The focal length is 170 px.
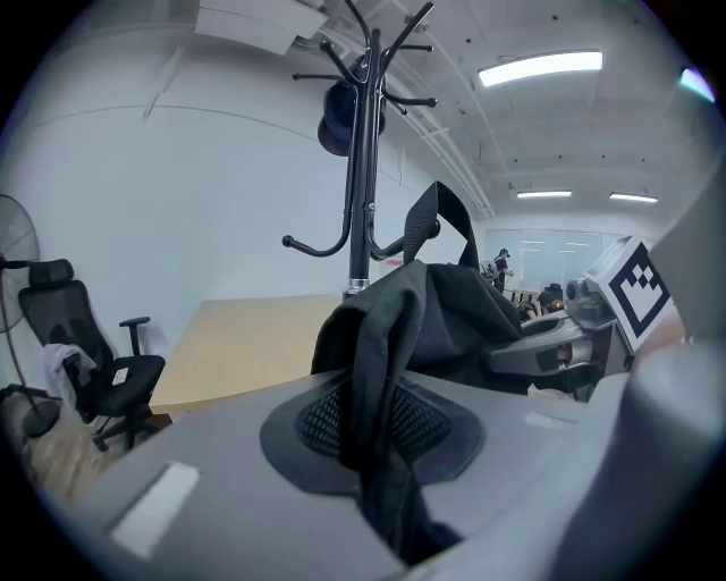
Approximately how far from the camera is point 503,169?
268.4 centimetres

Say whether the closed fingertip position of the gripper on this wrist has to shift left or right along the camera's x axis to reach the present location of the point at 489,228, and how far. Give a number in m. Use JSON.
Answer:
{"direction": "right", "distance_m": 3.242}

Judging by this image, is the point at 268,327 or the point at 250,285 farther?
the point at 250,285

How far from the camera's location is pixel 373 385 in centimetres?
8.7

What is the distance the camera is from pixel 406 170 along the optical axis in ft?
6.568

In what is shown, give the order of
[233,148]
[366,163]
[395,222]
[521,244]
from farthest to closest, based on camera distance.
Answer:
1. [521,244]
2. [395,222]
3. [233,148]
4. [366,163]

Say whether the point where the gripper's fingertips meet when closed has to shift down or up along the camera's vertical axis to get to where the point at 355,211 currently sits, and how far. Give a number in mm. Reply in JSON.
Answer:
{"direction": "up", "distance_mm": 165}

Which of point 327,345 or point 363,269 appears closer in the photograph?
point 327,345

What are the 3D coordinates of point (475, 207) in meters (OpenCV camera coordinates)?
(2.688, -1.900, 3.494)

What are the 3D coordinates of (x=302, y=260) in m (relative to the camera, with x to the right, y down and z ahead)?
(-0.491, -0.201, 1.305)

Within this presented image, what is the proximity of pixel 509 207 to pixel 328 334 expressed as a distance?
17.179 feet

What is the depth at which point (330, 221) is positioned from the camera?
1423 mm

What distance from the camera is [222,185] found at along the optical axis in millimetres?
847

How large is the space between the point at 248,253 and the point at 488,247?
4921 mm

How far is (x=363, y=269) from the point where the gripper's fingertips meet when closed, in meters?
0.167

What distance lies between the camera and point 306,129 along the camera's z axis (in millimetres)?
1126

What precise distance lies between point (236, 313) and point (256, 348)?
430mm

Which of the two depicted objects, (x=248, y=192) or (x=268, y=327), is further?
(x=248, y=192)

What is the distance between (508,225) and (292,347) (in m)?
5.048

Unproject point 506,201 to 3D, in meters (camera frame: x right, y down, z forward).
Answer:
(3.576, -2.126, 3.318)

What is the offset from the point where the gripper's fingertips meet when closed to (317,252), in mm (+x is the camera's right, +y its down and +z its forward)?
(-86, -108, 163)

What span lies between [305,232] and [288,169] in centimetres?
51.8

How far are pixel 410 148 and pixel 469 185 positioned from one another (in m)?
1.356

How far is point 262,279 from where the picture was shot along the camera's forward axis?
112.6 centimetres

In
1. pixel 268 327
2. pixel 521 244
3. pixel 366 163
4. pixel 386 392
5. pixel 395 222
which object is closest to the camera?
pixel 386 392

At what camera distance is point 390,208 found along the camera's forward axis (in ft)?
6.201

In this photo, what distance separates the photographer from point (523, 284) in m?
3.148
